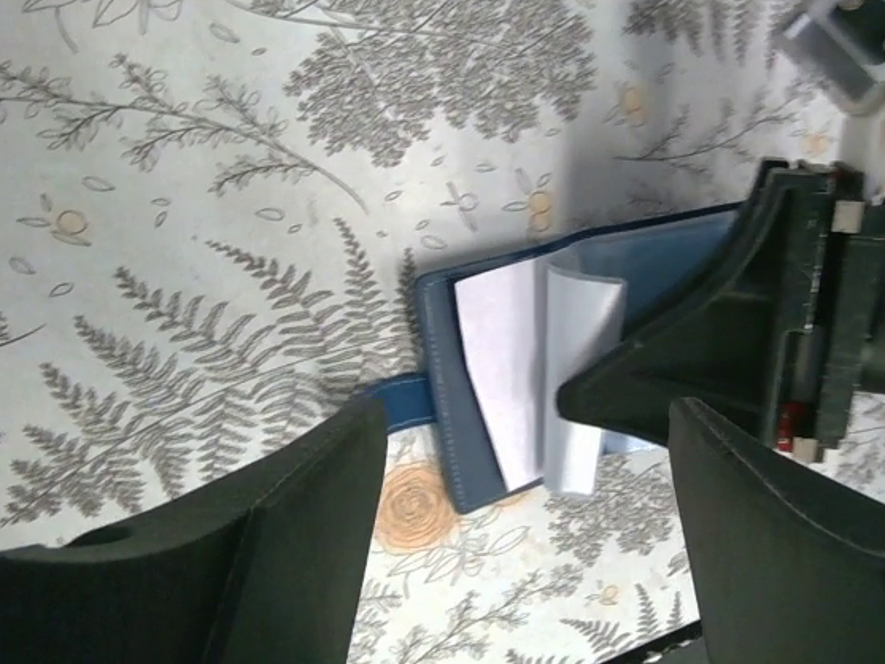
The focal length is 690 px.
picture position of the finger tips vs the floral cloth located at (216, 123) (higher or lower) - lower
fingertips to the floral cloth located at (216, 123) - 0.15 metres
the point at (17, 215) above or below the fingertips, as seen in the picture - above
